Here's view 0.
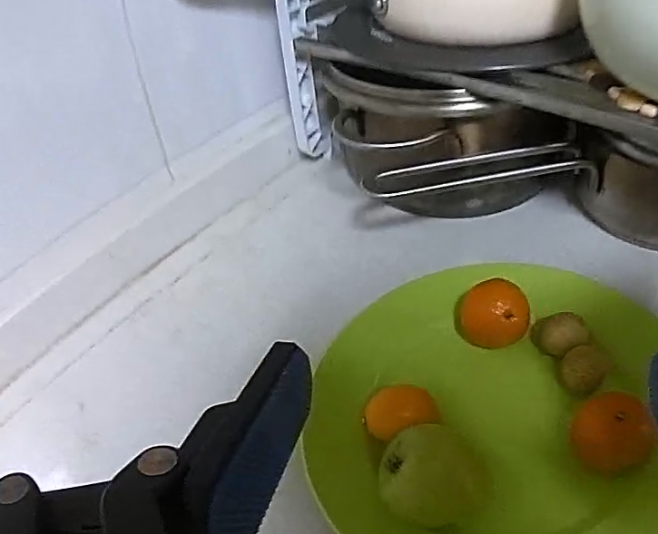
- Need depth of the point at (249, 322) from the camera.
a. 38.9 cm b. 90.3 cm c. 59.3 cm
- a.
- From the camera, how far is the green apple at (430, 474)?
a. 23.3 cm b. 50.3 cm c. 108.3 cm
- a.
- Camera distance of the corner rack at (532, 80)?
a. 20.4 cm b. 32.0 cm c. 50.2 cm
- b.
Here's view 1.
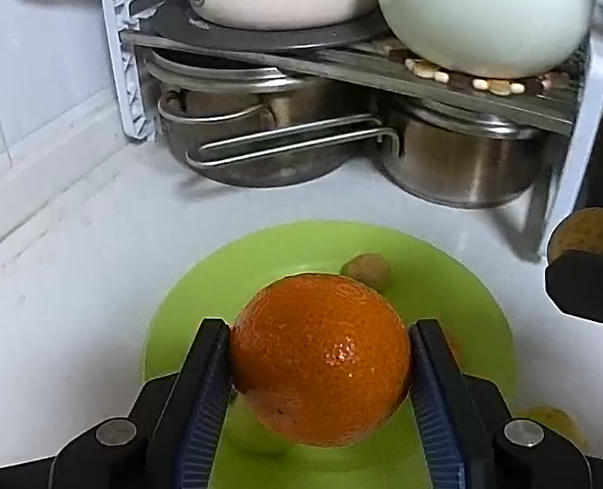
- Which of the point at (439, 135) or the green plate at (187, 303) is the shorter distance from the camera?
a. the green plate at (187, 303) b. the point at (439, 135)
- a.
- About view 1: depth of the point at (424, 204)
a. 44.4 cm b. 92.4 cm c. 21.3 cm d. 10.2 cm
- a.
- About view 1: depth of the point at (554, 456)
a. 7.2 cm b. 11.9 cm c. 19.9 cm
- a.
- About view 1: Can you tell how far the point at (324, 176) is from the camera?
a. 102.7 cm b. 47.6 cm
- b.
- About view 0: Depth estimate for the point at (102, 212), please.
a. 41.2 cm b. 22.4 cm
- a.
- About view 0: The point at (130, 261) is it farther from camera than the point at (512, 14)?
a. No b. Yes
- b.
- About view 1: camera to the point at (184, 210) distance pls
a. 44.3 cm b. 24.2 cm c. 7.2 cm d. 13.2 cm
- a.
